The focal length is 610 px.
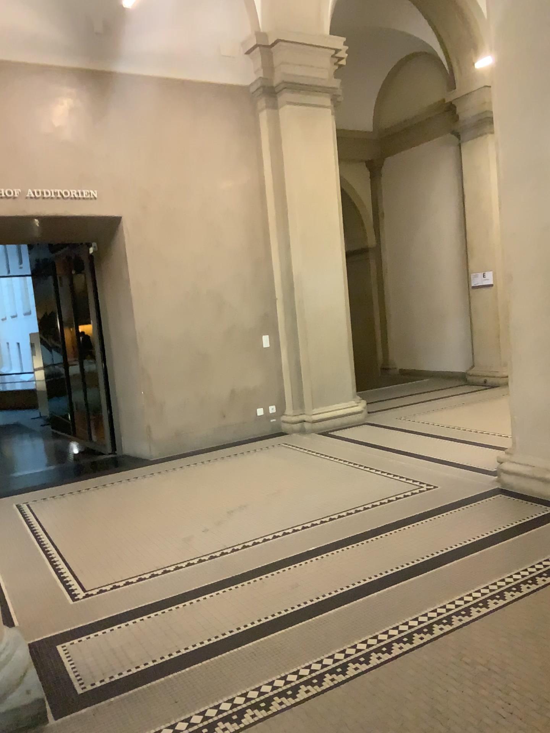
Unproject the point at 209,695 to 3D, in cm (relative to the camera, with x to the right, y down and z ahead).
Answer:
(-26, 137, 248)

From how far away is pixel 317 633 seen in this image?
2.88m

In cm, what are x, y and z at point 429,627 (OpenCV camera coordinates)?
(72, 124, 283)

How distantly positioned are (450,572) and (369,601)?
0.53 meters

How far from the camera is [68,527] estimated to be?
465 cm

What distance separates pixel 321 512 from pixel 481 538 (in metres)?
1.22

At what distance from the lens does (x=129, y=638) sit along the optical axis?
9.78 feet

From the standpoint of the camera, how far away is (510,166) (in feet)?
14.7

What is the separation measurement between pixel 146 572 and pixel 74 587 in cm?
42

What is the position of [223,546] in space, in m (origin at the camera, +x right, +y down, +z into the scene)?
(-0.33, 1.25, 4.05)

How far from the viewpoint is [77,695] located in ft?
8.30

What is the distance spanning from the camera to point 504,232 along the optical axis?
4.64 metres

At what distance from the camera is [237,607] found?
10.5 feet

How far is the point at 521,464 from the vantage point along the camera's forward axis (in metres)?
4.58

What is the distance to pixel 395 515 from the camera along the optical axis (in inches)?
169

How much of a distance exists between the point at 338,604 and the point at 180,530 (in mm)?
1654
